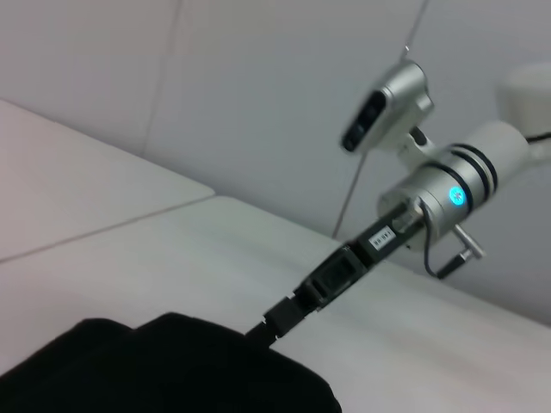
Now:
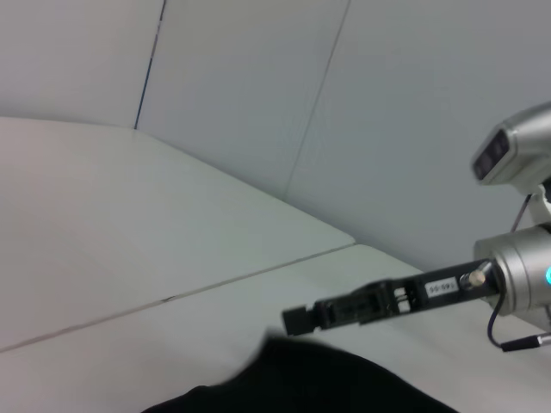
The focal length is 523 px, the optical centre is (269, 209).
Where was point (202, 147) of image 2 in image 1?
[47, 104]
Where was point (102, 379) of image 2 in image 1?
out of view
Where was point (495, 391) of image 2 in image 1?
[339, 316]
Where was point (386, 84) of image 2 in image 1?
[235, 33]
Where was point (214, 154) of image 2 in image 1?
[62, 111]
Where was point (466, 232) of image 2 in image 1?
[317, 176]
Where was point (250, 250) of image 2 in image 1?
[100, 208]
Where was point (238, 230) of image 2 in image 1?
[87, 188]
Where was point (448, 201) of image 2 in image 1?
[300, 148]
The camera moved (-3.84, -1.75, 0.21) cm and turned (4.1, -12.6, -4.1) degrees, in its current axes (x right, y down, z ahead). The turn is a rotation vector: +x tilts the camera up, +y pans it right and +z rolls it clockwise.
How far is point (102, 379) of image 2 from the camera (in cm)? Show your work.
Match in image 1: out of view, so can't triangulate
Estimated depth ≈ 36.9 cm
